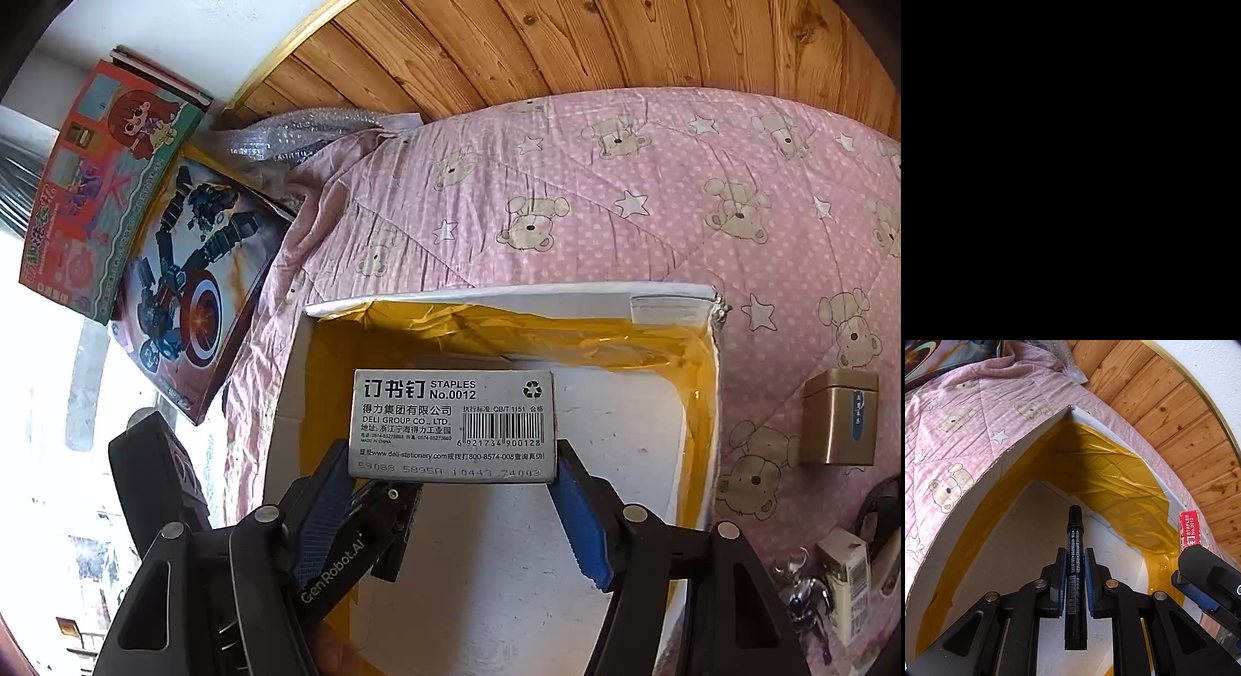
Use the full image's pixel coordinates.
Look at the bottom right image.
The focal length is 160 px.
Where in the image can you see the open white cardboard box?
[972,500]

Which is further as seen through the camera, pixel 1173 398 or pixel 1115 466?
pixel 1173 398

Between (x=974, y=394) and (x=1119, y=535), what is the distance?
35.4 cm

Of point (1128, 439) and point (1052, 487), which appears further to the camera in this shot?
point (1128, 439)

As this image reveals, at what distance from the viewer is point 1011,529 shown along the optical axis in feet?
0.557

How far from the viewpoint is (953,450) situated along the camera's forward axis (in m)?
0.162

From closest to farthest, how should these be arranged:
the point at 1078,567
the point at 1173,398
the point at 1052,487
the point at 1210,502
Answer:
1. the point at 1078,567
2. the point at 1052,487
3. the point at 1173,398
4. the point at 1210,502

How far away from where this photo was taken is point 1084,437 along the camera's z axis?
117mm

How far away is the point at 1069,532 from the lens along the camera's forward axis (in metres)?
0.127

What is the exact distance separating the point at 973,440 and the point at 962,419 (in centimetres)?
5.6

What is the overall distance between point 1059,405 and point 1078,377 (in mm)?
166

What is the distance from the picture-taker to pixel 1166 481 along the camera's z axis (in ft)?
1.180

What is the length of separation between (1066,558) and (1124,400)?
1.376 feet

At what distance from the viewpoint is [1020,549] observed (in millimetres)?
168

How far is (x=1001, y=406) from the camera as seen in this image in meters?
0.212

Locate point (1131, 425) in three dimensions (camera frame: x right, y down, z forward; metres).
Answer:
(0.164, -0.233, 0.387)

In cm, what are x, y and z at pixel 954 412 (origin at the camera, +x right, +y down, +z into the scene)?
(-19.4, -15.7, 17.1)

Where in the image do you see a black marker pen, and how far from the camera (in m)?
(1074,547), 0.117 m

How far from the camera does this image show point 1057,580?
0.268ft
